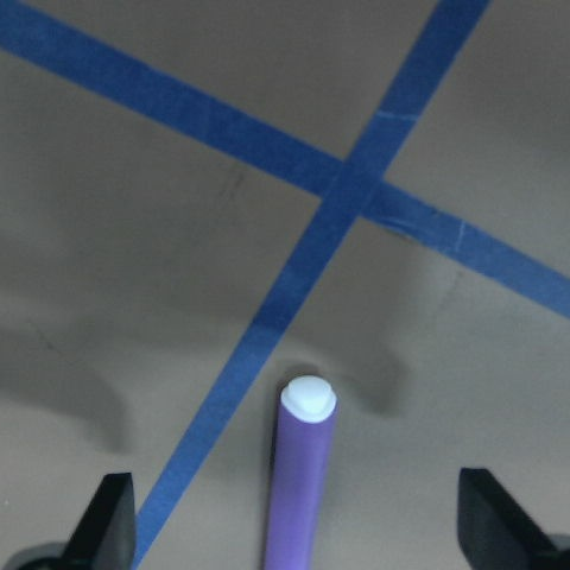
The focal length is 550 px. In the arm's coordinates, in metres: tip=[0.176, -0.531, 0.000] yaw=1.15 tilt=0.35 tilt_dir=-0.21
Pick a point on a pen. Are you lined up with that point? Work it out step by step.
Pen: at (297, 474)
Going straight down, the gripper lands at: (292, 479)
Gap right in the picture ≈ 0.002 m
Gap up in the picture ≈ 0.003 m
Picture right, in the arm's axes = (cos(yaw), sin(yaw)) = (cos(1.15), sin(1.15)) = (0.408, 0.913)
Picture up, in the arm's axes = (-sin(yaw), cos(yaw)) = (-0.913, 0.408)
Move = gap right × picture right + gap up × picture up = 0.002 × (0.408, 0.913) + 0.003 × (-0.913, 0.408) = (-0.002, 0.003) m
Target = tip + move = (0.176, -0.531) + (-0.002, 0.003) = (0.174, -0.528) m
Distance to move = √((-0.002)² + 0.003²) = 0.004 m
Lined up (within 0.02 m)? 0.004 < 0.02, so yes
